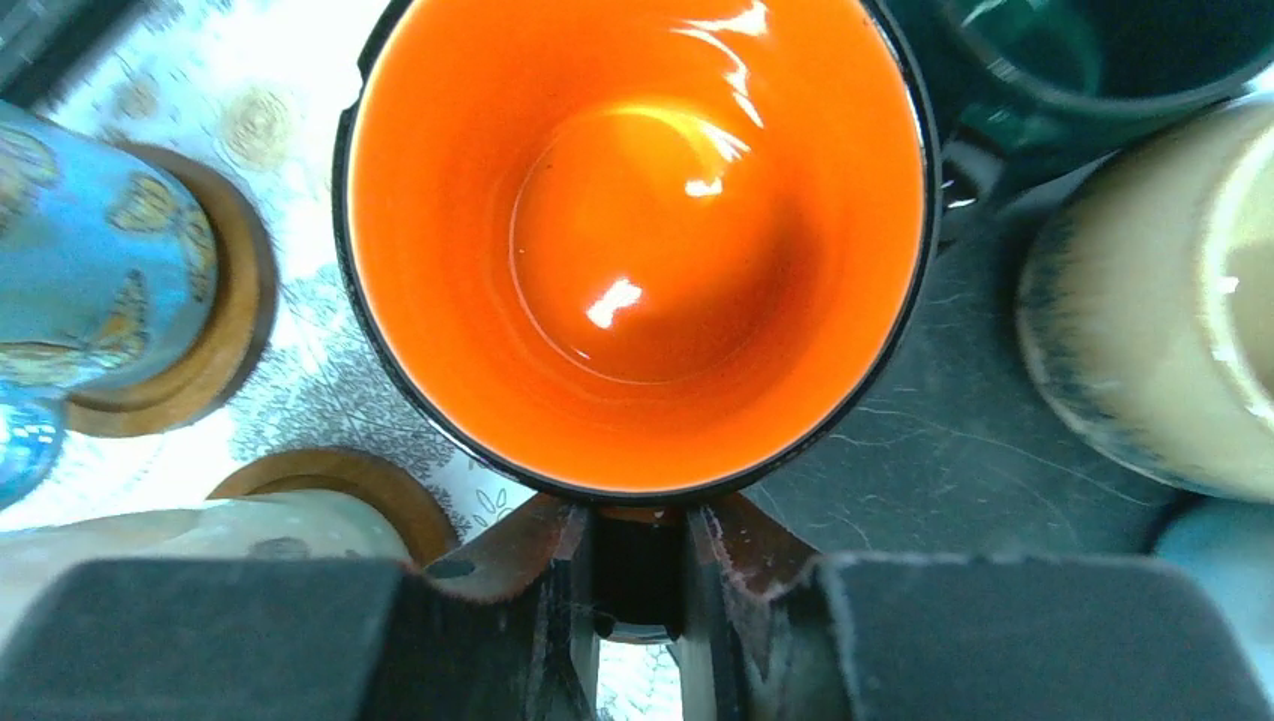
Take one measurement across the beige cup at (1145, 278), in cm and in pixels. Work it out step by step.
Physical span ~ 8.2 cm
Edges: (1145, 146), (1145, 473)
Span in pixels = 473 - 146 = 327 px
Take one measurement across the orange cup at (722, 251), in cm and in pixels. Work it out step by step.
Physical span ~ 8.7 cm
Edges: (343, 251), (927, 251)
Span in pixels = 927 - 343 = 584 px
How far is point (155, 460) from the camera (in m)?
0.246
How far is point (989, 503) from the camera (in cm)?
21.8
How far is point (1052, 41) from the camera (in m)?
0.213
